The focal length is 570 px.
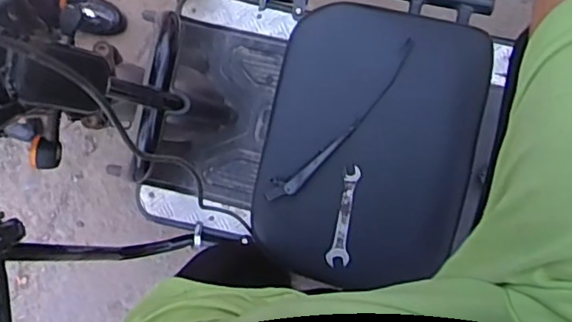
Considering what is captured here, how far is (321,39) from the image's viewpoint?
930mm

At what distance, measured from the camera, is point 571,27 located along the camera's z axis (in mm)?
178

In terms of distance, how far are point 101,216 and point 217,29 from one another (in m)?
0.690

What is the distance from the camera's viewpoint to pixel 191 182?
140.9 centimetres

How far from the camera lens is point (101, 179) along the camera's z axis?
1.674 metres

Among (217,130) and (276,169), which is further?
(217,130)

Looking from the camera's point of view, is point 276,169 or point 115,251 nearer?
point 276,169

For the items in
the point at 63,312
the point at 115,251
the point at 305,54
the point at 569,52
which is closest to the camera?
the point at 569,52

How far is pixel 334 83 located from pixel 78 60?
394 millimetres

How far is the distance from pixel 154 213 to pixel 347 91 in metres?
0.716

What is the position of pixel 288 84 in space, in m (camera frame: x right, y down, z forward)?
(0.004, -0.127, 0.951)

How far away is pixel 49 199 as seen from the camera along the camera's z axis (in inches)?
66.32

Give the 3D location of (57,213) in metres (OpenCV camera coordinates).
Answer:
(-0.671, 0.153, 1.687)

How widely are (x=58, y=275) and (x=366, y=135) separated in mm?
1192

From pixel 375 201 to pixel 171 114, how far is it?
0.418 m

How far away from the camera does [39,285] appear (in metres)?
1.713

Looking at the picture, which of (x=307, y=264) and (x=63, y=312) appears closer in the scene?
(x=307, y=264)

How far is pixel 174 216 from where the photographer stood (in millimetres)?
1444

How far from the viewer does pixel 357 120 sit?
3.082 feet

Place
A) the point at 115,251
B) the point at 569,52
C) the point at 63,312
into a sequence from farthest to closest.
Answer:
the point at 63,312 → the point at 115,251 → the point at 569,52

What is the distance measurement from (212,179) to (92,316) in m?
0.654

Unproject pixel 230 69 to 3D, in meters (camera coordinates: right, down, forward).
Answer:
(-0.134, -0.220, 1.383)

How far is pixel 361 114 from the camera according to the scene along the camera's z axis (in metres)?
0.937
